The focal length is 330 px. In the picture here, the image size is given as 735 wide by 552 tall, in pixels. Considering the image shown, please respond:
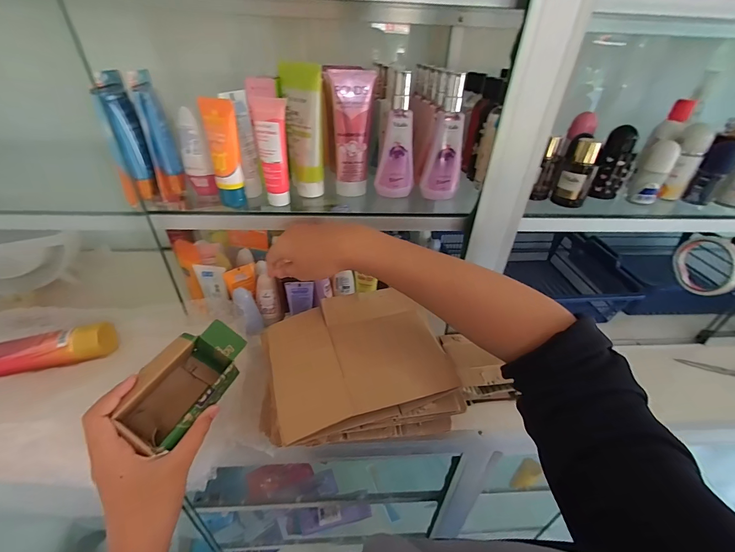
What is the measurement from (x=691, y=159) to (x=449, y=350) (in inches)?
18.21

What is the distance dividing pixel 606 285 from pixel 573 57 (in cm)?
57.4

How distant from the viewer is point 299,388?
0.37 meters

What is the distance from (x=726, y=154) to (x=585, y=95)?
1.599 feet

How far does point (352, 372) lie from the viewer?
37.5 cm

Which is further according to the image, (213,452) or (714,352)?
(714,352)

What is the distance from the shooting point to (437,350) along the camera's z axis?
405 millimetres

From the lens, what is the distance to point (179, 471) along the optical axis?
0.30 meters

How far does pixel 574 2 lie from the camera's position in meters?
0.29

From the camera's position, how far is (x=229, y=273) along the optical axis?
539 millimetres

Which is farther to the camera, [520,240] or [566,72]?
[520,240]

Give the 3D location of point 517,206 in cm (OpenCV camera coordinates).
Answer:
(18.7, -8.6, 40.8)

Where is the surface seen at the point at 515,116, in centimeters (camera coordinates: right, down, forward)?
(15.9, -17.1, 35.1)

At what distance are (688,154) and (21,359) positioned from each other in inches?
38.88

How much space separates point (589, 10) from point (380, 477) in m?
1.34

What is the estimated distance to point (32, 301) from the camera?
1.902 ft

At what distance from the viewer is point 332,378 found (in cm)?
36.7

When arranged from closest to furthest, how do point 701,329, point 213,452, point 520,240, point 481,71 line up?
1. point 213,452
2. point 481,71
3. point 701,329
4. point 520,240

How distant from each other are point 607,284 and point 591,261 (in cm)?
5.7

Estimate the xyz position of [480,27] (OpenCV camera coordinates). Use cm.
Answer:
(18.2, -40.2, 52.9)

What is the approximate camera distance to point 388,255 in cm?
32.8

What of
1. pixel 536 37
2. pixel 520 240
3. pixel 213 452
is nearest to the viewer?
pixel 536 37
